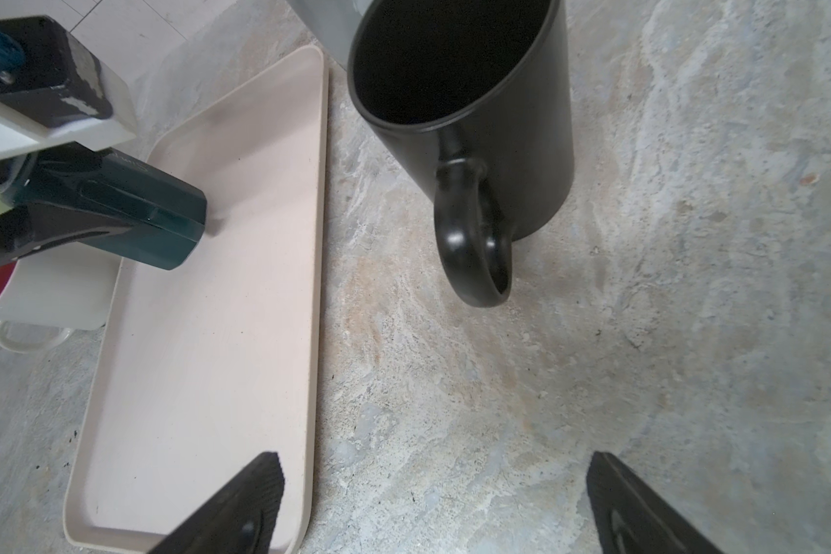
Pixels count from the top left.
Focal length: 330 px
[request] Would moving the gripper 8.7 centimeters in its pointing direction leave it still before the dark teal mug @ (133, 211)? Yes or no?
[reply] yes
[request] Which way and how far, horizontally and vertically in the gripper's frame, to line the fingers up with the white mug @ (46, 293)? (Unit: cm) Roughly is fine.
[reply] left by 37 / down by 6
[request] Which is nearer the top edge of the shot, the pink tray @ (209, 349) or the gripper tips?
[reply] the pink tray @ (209, 349)
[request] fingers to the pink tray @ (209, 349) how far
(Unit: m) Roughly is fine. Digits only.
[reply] 0.26
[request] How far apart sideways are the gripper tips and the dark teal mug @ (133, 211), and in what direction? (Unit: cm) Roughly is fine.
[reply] left by 24
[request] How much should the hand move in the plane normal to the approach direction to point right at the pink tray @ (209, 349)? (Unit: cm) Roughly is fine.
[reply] left by 19 / down by 8
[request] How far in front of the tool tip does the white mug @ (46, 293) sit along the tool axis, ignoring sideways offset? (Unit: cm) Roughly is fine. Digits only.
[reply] 21
